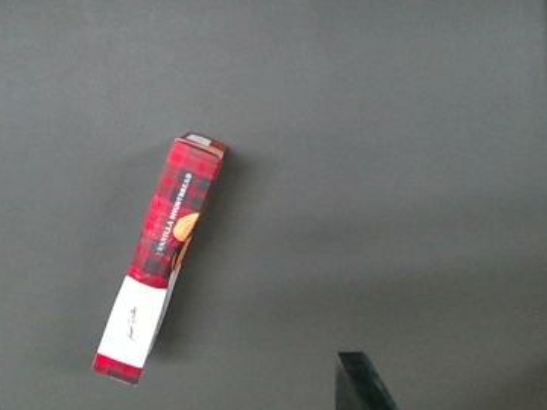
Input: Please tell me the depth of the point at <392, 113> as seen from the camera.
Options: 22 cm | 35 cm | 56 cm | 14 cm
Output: 56 cm
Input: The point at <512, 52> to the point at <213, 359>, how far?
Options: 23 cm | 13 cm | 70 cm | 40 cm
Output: 40 cm
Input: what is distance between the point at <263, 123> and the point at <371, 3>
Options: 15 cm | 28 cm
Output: 15 cm
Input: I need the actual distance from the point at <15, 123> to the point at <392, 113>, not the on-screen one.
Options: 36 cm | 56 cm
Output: 36 cm
